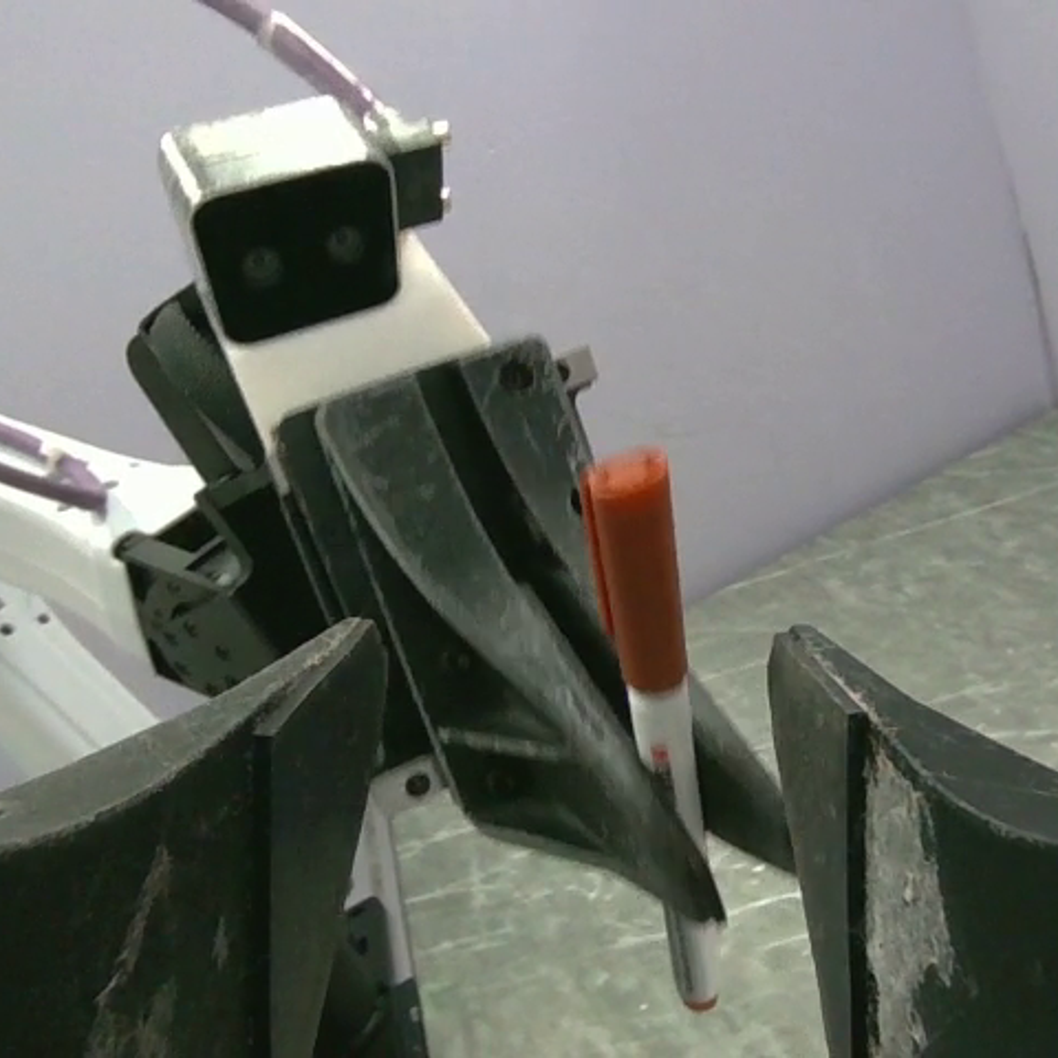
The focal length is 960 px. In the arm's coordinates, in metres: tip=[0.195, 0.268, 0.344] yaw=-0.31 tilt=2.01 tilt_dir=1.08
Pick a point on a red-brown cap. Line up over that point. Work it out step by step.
Red-brown cap: at (627, 490)
Spot straight below the gripper: (652, 809)
Error right in the picture ≈ 0.017 m (measured parallel to the ground, though from here the point appears left of the landing spot)
Error up in the picture ≈ -0.005 m (measured parallel to the ground, though from here the point appears above the landing spot)
Picture right, in the arm's axes = (cos(yaw), sin(yaw)) = (cos(-0.31), sin(-0.31)) = (0.952, -0.305)
Picture up, in the arm's axes = (-sin(yaw), cos(yaw)) = (0.305, 0.952)
Move = error right * picture right + error up * picture up = 0.017 * (0.952, -0.305) + (-0.005) * (0.305, 0.952) = (0.015, -0.010) m
Target = tip + move = (0.195, 0.268) + (0.015, -0.010) = (0.210, 0.258) m
Length of the move = sqrt(0.015^2 + (-0.010)^2) = 0.018 m
Lined up before the move (within 0.02 m)? 0.018 < 0.02, so yes
